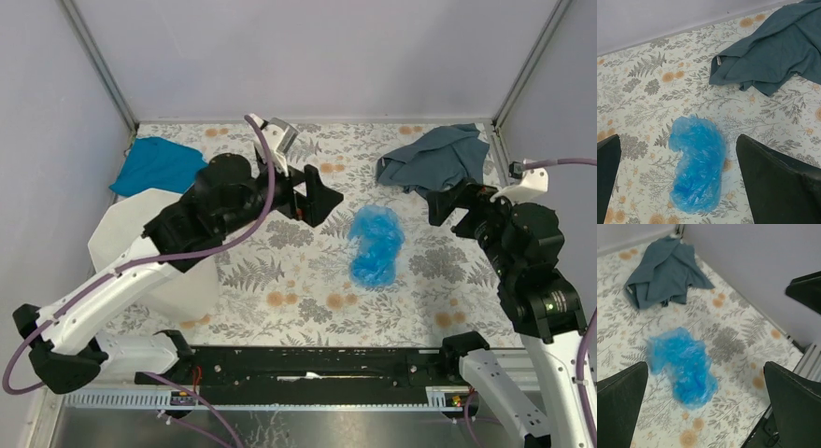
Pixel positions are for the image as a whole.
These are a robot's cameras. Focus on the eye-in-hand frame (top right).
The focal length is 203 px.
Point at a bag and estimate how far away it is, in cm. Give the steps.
Position in the image: (677, 137)
Edge pixels: (676, 164), (724, 164)
Span in pixels = 724 - 676 = 48 px
True span ~ 10.5 cm
Distance = focal length * true span / span in pixels = 203 * 10.5 / 48 = 44.4 cm
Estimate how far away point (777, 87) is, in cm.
47.5
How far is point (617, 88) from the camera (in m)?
0.712
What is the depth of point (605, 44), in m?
0.810
